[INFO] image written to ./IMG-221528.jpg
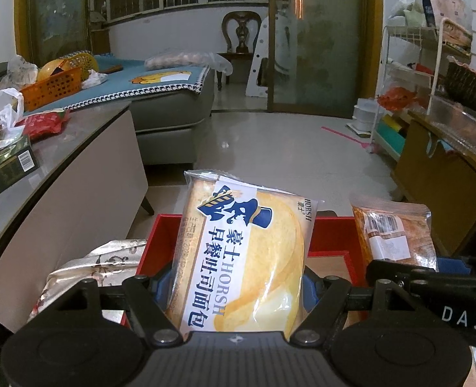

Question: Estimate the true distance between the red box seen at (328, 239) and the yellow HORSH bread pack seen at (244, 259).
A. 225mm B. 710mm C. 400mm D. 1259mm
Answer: A

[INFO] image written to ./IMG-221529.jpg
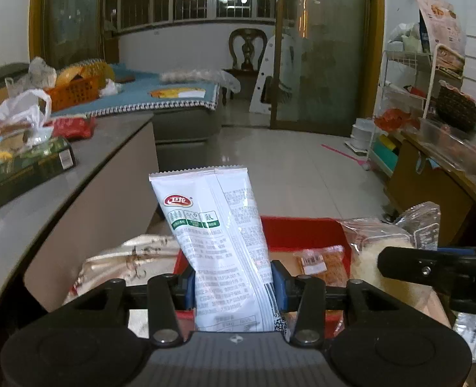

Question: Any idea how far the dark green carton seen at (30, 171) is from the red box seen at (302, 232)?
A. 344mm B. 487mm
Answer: B

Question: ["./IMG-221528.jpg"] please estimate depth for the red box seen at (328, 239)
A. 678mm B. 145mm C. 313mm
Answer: C

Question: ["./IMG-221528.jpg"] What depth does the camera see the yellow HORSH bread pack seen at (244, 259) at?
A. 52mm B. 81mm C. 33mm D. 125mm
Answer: D

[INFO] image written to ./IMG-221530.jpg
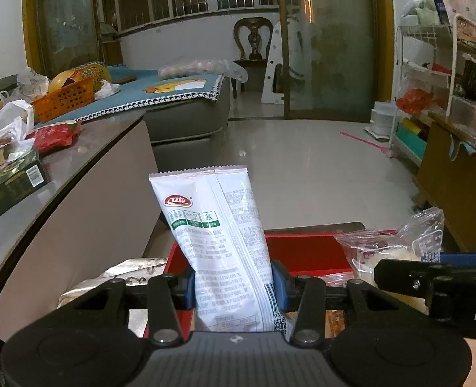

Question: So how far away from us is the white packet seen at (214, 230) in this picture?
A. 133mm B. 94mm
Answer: A

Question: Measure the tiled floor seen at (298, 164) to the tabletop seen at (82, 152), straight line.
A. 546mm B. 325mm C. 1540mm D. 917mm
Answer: D

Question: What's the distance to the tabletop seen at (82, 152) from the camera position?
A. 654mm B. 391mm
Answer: B

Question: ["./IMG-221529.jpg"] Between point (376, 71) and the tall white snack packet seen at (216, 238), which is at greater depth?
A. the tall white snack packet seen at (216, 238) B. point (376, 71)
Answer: B

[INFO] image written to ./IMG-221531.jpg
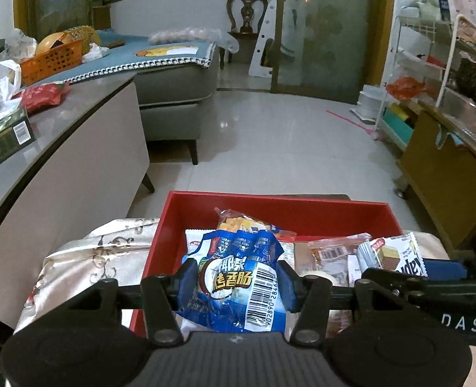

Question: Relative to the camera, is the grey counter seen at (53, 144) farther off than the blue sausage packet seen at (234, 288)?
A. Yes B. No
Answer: A

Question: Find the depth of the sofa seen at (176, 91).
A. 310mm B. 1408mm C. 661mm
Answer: C

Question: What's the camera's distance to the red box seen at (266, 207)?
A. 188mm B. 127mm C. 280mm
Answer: C

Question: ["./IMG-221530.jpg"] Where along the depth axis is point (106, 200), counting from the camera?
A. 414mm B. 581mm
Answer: A

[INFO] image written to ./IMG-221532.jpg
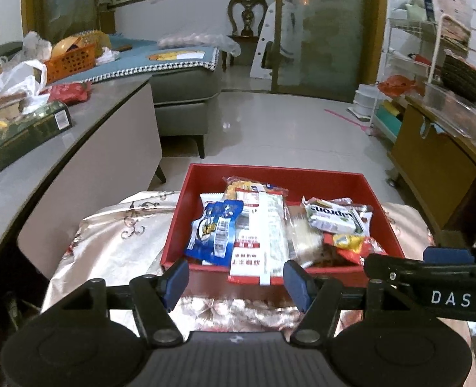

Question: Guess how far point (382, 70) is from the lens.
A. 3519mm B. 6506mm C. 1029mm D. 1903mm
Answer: C

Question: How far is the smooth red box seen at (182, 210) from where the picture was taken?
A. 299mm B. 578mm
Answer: A

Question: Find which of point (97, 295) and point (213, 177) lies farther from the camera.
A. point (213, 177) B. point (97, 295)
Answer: A

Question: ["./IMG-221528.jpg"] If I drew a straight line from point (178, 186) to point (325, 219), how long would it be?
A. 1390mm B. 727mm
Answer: B

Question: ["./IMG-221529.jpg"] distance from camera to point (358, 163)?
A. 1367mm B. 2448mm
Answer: A

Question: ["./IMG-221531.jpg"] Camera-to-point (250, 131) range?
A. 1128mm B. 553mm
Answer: A

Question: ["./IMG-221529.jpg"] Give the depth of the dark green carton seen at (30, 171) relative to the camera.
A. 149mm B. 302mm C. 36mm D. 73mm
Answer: B

